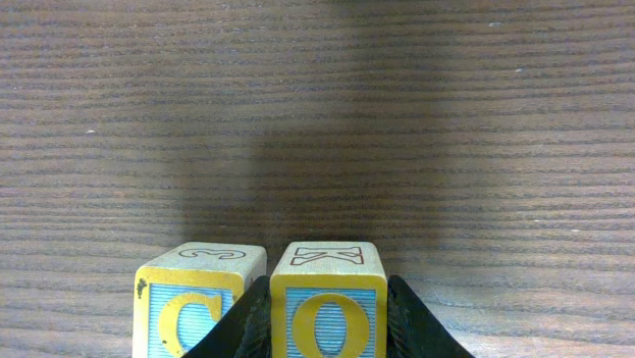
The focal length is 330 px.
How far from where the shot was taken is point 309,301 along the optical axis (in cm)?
8.1

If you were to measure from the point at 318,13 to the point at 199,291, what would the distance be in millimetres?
95

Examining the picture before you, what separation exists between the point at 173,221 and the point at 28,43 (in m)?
0.082

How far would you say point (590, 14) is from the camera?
10.9 cm

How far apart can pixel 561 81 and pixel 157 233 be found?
0.150 meters

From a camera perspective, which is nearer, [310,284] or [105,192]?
[310,284]

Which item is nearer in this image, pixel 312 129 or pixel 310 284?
pixel 310 284

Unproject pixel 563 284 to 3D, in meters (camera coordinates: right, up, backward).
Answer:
(0.086, -0.037, -0.113)

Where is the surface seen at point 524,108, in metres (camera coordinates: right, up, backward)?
(0.071, 0.024, -0.111)

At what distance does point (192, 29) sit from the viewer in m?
0.115

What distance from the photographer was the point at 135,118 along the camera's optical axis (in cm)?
11.8

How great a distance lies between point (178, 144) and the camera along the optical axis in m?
0.117

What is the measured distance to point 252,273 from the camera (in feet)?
0.317

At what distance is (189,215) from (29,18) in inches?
3.51

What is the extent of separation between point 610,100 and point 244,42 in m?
0.127

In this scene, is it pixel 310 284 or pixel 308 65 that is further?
pixel 308 65

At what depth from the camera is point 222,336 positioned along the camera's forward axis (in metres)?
0.062

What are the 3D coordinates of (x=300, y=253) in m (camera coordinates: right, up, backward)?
(-0.005, -0.022, -0.099)

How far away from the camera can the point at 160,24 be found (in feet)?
0.380

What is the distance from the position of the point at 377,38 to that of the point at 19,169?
0.136 metres

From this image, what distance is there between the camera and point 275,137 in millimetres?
116
